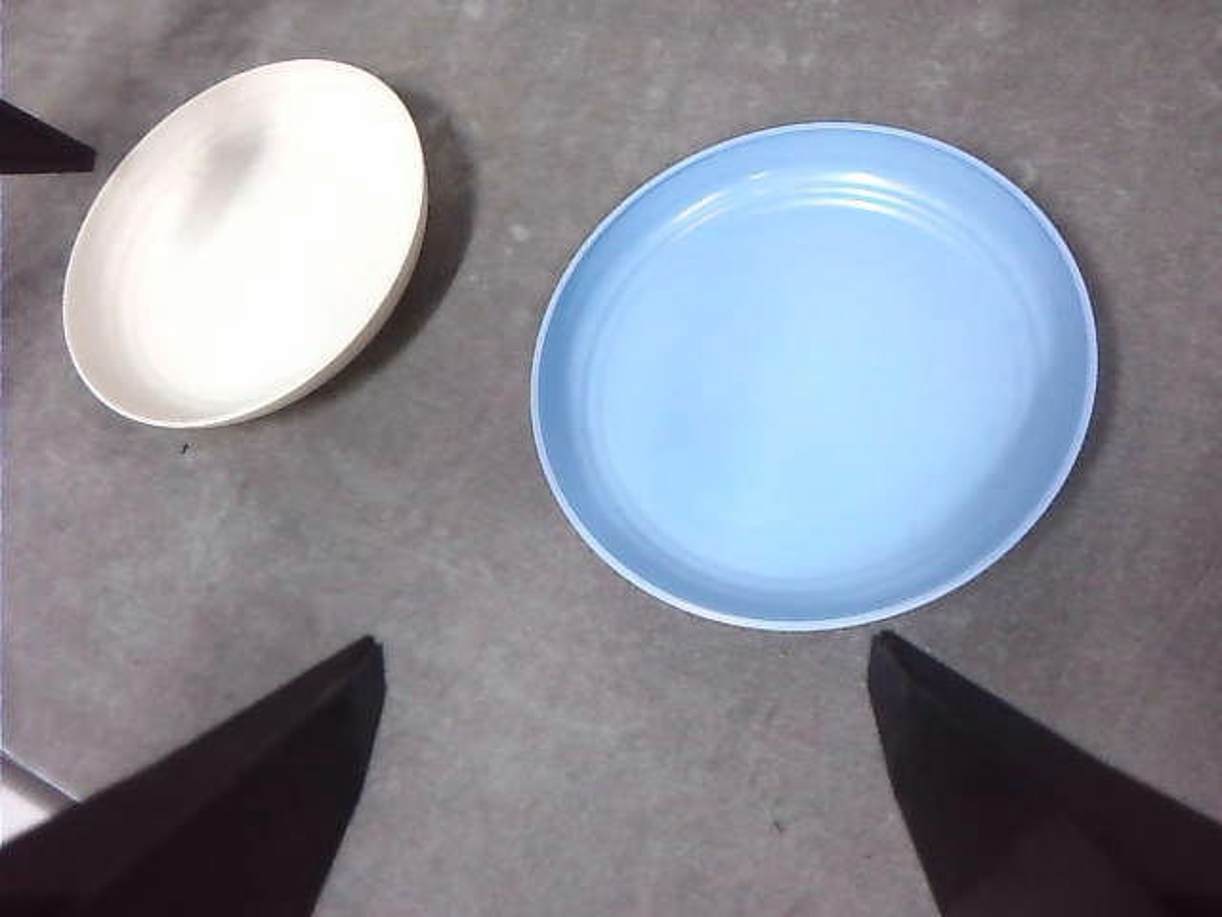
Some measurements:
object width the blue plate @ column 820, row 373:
197 mm.
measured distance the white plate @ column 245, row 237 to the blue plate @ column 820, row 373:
297 mm.
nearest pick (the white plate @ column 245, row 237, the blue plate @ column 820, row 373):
The blue plate.
